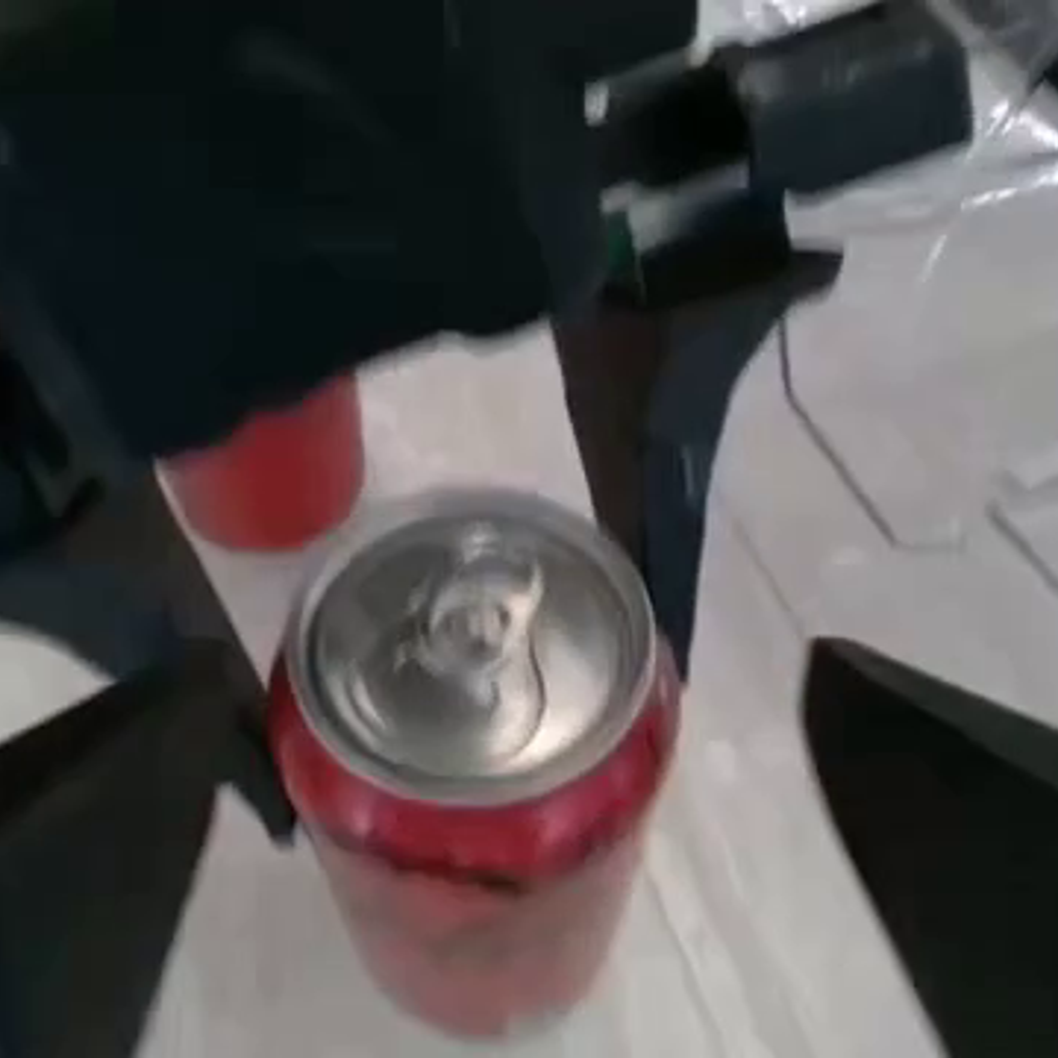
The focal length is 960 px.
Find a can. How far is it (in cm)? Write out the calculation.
Location: (474, 692)
Edges: (305, 828), (678, 684)
Size in the image = √((678 − 305)² + (828 − 684)²) = 400 px
Physical size ≈ 6.0 cm
Depth = focal length × physical size ÷ size in the image = 960 × 6.0 ÷ 400 = 14.4 cm
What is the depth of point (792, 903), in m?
0.254
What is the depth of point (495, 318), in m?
0.088
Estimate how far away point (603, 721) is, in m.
0.136
